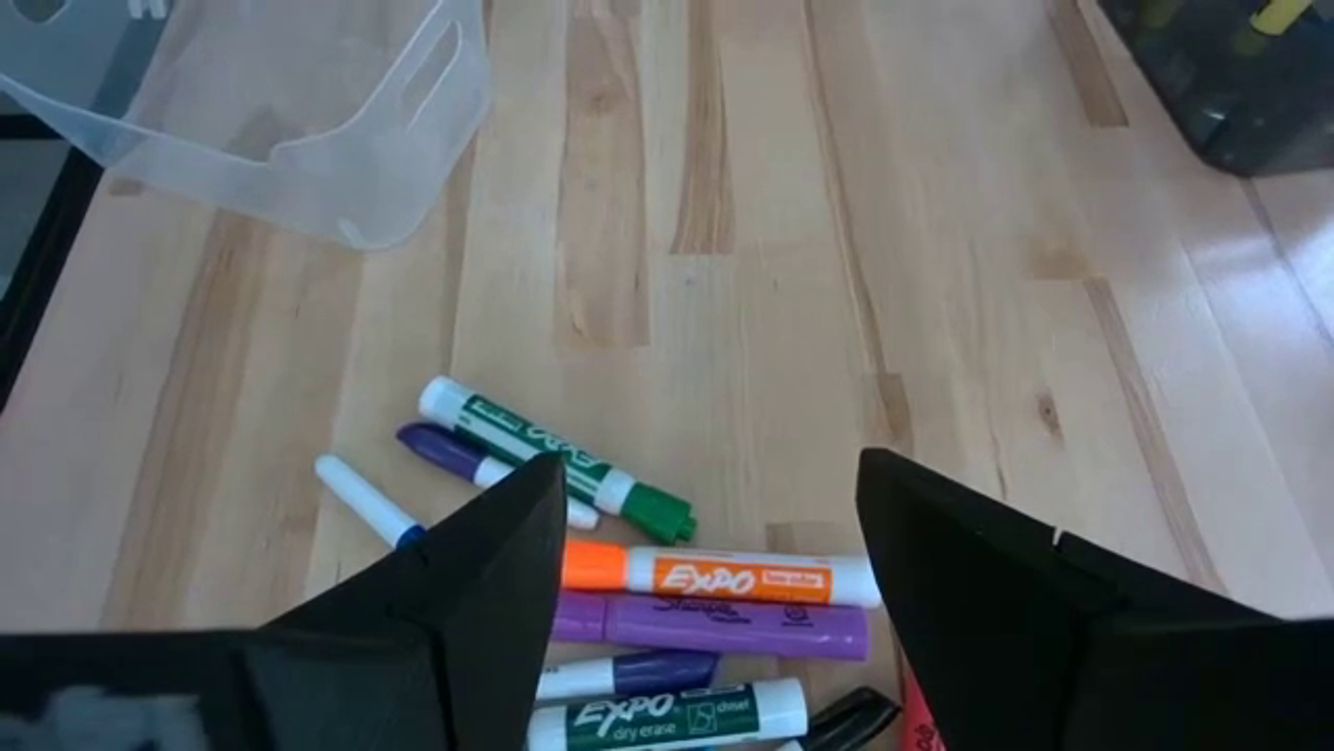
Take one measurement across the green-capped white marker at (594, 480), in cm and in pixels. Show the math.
True size ≈ 12.1 cm
Edge pixels: (423, 391), (693, 532)
Size in pixels = √((693 - 423)² + (532 - 391)²) = 305 px
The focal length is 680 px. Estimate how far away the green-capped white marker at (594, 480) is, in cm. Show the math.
Depth = focal length × true size / size in pixels = 680 × 12.1 / 305 = 27.0 cm
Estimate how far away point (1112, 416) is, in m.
0.290
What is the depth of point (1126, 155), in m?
0.353
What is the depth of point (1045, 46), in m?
0.389
